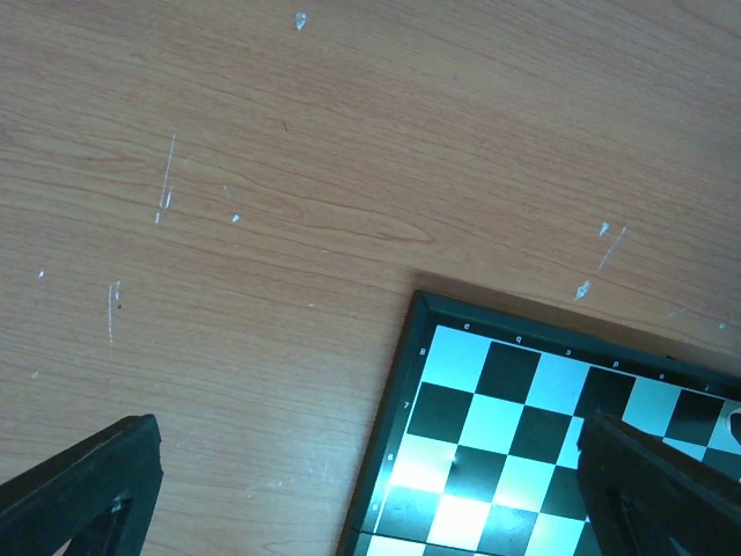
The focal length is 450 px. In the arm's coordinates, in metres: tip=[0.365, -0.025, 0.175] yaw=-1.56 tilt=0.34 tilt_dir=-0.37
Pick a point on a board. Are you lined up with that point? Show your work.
Board: pixel (469, 469)
Where the gripper would land: (332, 308)
Offset right in the image ≈ 0.077 m
Offset up in the image ≈ -0.094 m
Image right, in the arm's axes = (cos(yaw), sin(yaw)) = (cos(-1.56), sin(-1.56)) = (0.011, -1.000)
Image up, in the arm's axes = (-sin(yaw), cos(yaw)) = (1.000, 0.011)
Move = offset right × image right + offset up × image up = 0.077 × (0.011, -1.000) + (-0.094) × (1.000, 0.011) = (-0.093, -0.078) m
New position = tip + move = (0.365, -0.025) + (-0.093, -0.078) = (0.272, -0.103) m
Length of the move = √((-0.093)² + (-0.078)²) = 0.121 m
Lined up (within 0.02 m)? 0.121 ≥ 0.02, so no
